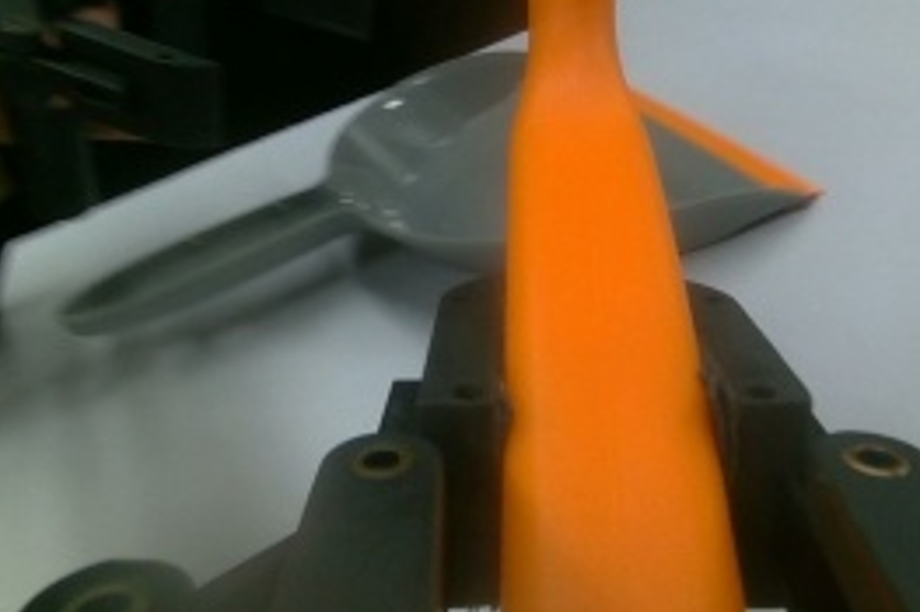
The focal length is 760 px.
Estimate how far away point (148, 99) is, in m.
0.18
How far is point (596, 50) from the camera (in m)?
0.10
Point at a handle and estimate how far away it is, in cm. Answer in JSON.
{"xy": [229, 253], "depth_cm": 26.5}
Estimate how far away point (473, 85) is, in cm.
37.5
